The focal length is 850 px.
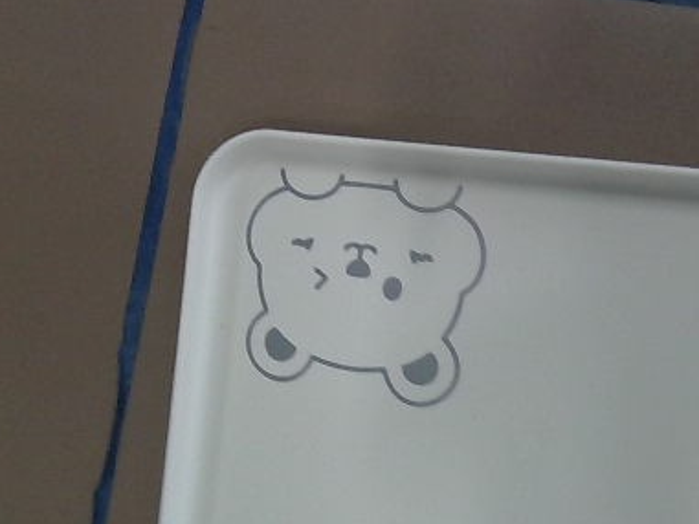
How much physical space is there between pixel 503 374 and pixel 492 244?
0.052m

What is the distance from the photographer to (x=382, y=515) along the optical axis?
34.8cm

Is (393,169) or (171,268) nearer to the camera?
(393,169)

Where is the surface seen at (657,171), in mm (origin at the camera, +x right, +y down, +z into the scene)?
(113, -33, 313)

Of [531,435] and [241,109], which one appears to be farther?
[241,109]

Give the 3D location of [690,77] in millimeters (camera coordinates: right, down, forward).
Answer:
(125, -68, 314)

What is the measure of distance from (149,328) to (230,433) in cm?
6.1

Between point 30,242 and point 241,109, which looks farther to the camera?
point 30,242

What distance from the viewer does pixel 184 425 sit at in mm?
371

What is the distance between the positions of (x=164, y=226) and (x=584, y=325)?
7.36 inches

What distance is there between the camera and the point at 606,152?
32.3cm

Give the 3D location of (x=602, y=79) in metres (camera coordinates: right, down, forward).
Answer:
(0.096, -0.069, 0.323)

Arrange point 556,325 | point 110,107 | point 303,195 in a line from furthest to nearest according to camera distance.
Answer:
point 110,107 → point 303,195 → point 556,325

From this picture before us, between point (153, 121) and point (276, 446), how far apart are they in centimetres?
15.5

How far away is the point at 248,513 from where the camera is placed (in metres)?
0.365

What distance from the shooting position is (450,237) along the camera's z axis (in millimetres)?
340

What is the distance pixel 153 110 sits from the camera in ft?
1.261

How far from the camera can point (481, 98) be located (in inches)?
13.28

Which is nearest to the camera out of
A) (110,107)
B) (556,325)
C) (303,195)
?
(556,325)

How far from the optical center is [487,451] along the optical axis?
0.335 m

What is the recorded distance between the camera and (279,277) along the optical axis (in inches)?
14.25

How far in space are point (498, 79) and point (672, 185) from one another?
78 millimetres

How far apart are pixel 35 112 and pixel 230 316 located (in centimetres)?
14.0
